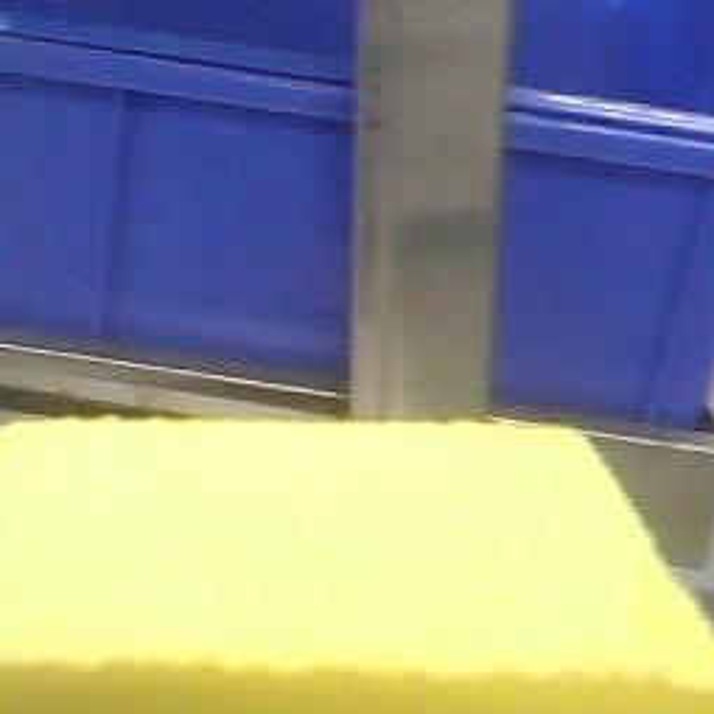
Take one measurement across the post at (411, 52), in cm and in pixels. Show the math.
True span ≈ 6.1 cm
Endpoints: (358, 51), (507, 54)
Span in the image = √((507 − 358)² + (54 − 51)²) = 149 px
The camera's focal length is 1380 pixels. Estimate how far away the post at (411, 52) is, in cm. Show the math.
Distance from the camera = focal length × true span / span in the image = 1380 × 6.1 / 149 = 56.5 cm
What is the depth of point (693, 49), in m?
0.799
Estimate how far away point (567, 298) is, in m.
0.685
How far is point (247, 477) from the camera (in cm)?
9.4
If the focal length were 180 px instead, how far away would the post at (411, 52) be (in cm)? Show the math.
Distance from the camera = focal length × true span / span in the image = 180 × 6.1 / 149 = 7.4 cm
